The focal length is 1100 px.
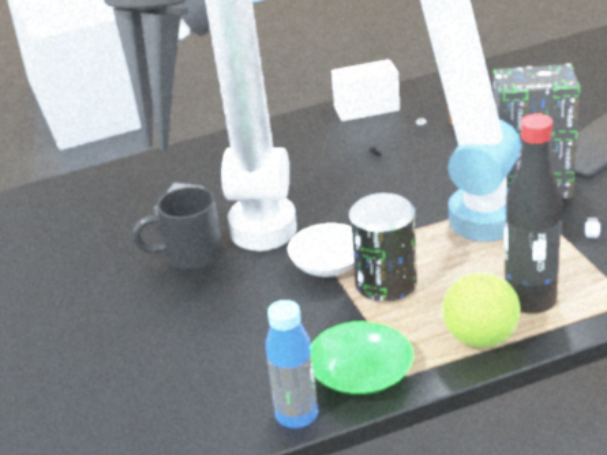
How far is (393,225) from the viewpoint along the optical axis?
122.9cm

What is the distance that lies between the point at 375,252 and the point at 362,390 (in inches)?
7.01

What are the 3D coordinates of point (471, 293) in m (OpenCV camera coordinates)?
(0.178, 0.070, 1.175)

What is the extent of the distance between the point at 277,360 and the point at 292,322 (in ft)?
0.151

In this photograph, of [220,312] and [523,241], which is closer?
[523,241]

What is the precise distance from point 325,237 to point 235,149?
0.531 ft

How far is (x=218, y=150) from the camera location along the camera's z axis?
1.627 metres

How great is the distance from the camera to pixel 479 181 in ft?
4.363

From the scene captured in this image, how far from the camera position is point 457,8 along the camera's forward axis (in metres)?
1.240

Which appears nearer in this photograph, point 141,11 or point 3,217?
point 141,11

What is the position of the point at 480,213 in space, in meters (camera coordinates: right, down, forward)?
(0.218, -0.018, 1.365)

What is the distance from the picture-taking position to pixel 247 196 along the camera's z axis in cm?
137.3

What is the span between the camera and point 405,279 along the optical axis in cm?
127.5

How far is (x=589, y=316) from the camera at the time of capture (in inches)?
48.88

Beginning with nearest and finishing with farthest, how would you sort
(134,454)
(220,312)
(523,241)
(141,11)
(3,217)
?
(141,11) < (134,454) < (523,241) < (220,312) < (3,217)

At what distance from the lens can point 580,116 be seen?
1613mm

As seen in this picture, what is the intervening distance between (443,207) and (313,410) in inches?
16.44
